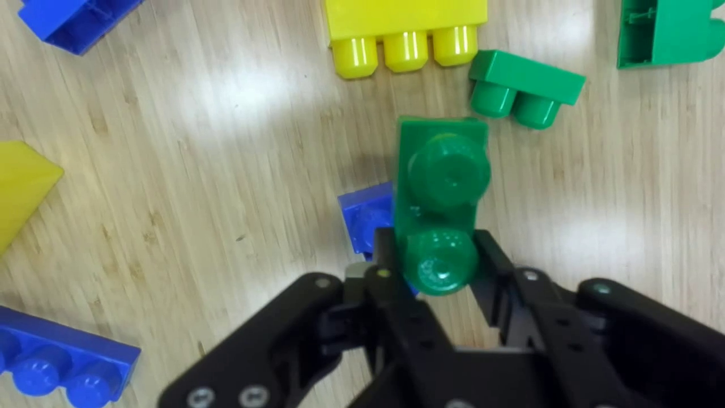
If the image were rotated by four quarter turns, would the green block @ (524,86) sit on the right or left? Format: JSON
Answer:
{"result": "right"}
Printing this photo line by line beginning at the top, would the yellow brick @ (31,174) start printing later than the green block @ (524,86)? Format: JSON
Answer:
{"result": "yes"}
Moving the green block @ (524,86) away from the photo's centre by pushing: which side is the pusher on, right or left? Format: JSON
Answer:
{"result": "left"}
